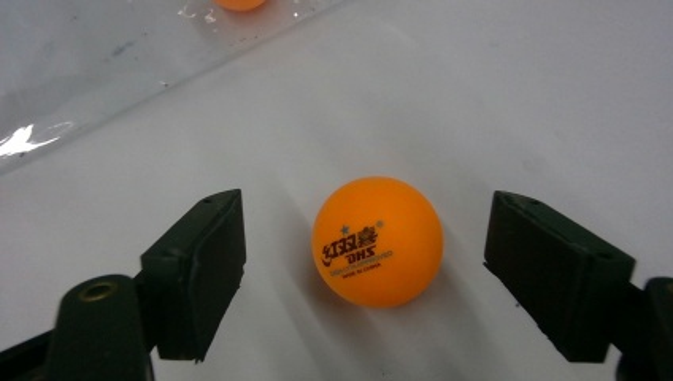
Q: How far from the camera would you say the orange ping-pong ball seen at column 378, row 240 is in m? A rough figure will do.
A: 0.09 m.
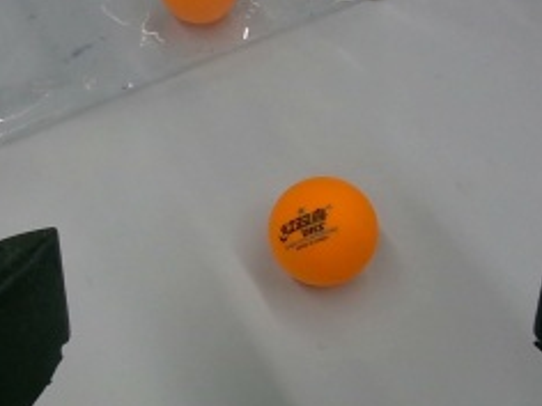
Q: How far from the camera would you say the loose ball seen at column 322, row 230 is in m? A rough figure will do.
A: 0.17 m.
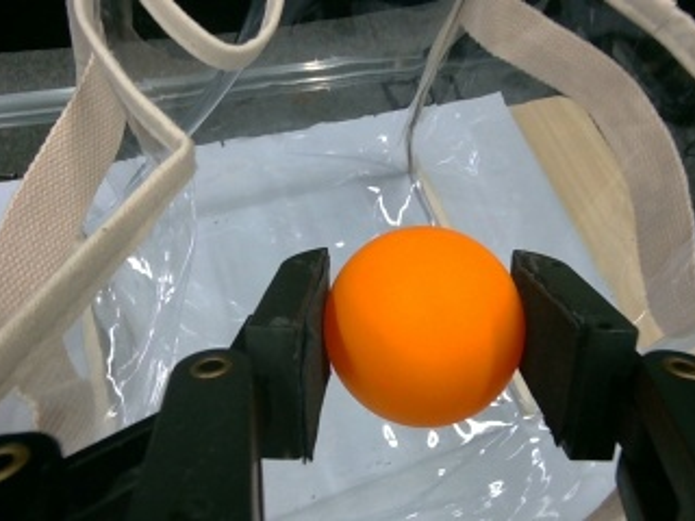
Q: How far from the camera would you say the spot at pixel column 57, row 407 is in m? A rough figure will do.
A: 0.12 m.
